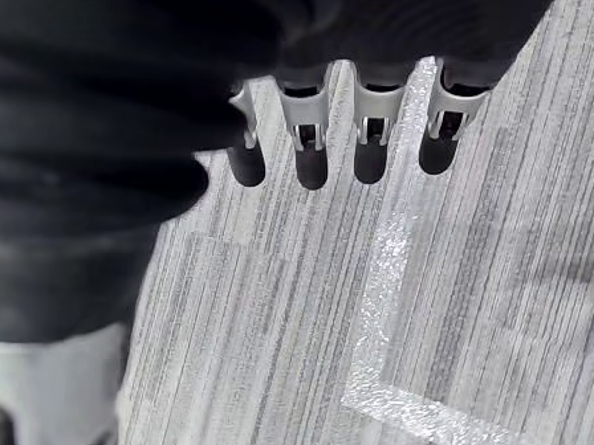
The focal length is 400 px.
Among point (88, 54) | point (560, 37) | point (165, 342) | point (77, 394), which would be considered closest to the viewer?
point (88, 54)

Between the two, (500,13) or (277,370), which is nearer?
(500,13)

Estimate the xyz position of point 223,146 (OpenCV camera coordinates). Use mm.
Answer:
(-12, -13, 68)

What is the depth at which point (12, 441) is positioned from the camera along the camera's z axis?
6.7cm

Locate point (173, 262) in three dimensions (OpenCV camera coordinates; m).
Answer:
(-0.254, 0.084, 0.824)

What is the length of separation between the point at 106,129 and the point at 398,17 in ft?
0.175

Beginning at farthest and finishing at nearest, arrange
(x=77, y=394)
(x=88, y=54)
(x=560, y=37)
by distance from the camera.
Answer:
(x=560, y=37), (x=77, y=394), (x=88, y=54)

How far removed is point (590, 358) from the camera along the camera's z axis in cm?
47.5

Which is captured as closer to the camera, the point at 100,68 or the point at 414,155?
the point at 100,68

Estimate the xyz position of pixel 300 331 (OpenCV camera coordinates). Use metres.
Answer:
(0.006, 0.185, 0.667)

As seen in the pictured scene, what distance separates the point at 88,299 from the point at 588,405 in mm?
600

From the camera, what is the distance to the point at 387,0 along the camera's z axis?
2.75 inches

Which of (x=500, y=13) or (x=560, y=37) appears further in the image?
(x=560, y=37)

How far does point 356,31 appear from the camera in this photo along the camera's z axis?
3.03 inches

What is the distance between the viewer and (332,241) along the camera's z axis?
662 mm

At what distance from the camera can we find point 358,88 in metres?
0.138

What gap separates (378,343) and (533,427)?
22.3 centimetres

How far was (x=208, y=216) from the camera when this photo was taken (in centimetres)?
79.5

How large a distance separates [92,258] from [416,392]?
1.954ft

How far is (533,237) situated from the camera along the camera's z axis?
0.525 m

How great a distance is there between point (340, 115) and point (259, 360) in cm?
44.7

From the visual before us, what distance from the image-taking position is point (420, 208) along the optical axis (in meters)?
0.600

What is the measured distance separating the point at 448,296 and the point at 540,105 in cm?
28.7
